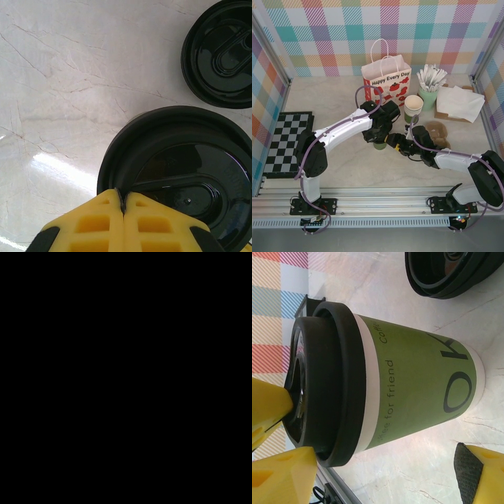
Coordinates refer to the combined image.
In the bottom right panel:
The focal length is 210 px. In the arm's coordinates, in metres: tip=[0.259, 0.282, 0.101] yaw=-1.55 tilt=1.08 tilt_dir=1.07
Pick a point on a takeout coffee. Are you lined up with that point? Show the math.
Takeout coffee: pixel (417, 383)
Going straight down, the gripper lands at: (500, 428)
Gap right in the picture ≈ -0.001 m
Gap up in the picture ≈ 0.032 m
Picture right, in the arm's axes = (cos(yaw), sin(yaw)) = (cos(-1.55), sin(-1.55)) = (0.021, -1.000)
Picture up, in the arm's axes = (-sin(yaw), cos(yaw)) = (1.000, 0.021)
Move = gap right × picture right + gap up × picture up = -0.001 × (0.021, -1.000) + 0.032 × (1.000, 0.021) = (0.032, 0.002) m
New position = tip + move = (0.259, 0.282) + (0.032, 0.002) = (0.291, 0.284) m
Length of the move = √(0.032² + 0.002²) = 0.032 m
Lined up (within 0.02 m)? 0.032 ≥ 0.02, so no
